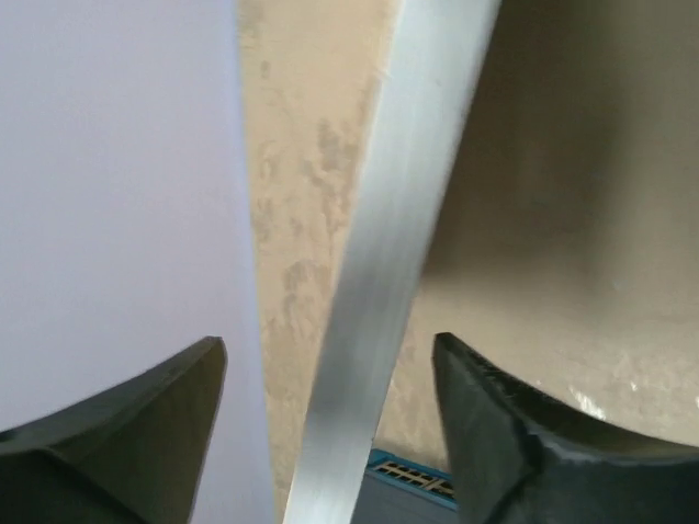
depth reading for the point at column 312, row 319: 21.9 inches.
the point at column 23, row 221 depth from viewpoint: 20.7 inches.
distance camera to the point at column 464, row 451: 4.5 inches.
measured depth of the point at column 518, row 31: 13.1 inches.
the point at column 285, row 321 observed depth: 23.7 inches.
